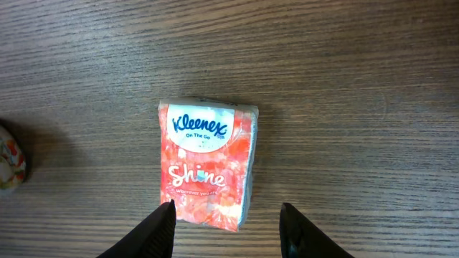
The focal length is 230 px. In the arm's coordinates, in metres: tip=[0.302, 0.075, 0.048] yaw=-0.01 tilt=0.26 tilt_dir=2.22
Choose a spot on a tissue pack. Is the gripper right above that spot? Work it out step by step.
Tissue pack: pixel (208, 164)
Spot straight below the gripper: (237, 178)
Gap right in the picture ≈ -0.016 m
Gap up in the picture ≈ 0.007 m
Picture right, in the arm's axes = (cos(yaw), sin(yaw)) = (cos(-0.01), sin(-0.01)) = (1.000, -0.010)
Picture up, in the arm's axes = (-sin(yaw), cos(yaw)) = (0.010, 1.000)
Move = gap right · picture right + gap up · picture up = -0.016 · (1.000, -0.010) + 0.007 · (0.010, 1.000) = (-0.016, 0.007) m
Goal = tip + move = (0.302, 0.075) + (-0.016, 0.007) = (0.286, 0.082) m
Distance to move = √((-0.016)² + 0.007²) = 0.017 m
Lined up (within 0.02 m)? 0.017 < 0.02, so yes
